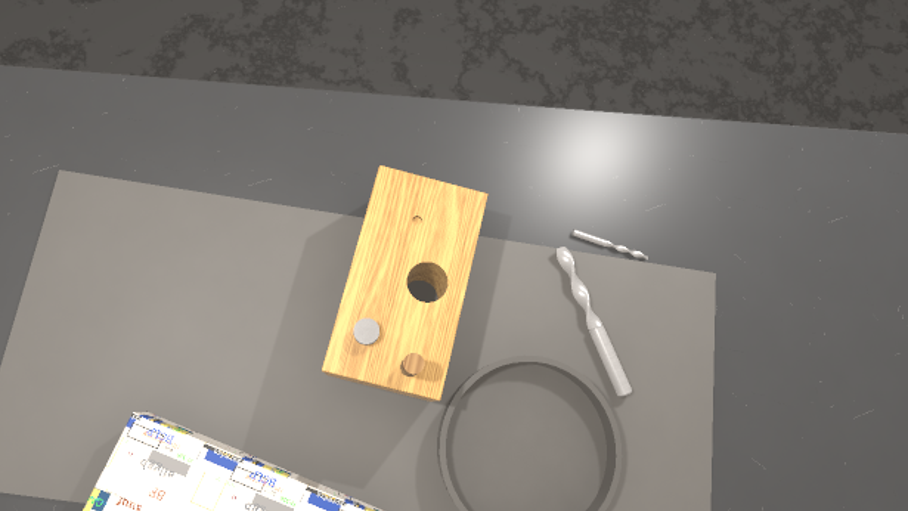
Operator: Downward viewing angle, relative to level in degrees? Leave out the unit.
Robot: 74
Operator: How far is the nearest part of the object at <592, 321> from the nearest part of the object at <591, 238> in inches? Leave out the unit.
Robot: 0.6
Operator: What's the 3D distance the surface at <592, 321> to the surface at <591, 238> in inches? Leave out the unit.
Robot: 2.9
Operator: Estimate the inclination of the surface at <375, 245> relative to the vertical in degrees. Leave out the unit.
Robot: 90
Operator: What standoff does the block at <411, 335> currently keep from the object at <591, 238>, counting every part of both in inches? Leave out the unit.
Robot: 3.4
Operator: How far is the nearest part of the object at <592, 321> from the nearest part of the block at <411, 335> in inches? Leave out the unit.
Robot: 2.9
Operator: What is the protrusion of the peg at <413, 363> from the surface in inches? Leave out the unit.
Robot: 1.4
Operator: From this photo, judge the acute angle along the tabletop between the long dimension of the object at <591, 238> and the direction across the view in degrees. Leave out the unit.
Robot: 18
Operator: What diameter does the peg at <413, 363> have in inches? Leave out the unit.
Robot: 0.5
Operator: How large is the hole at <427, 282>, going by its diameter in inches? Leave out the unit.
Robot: 1.2
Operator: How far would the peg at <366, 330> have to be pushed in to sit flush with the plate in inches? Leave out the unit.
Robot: 0.3
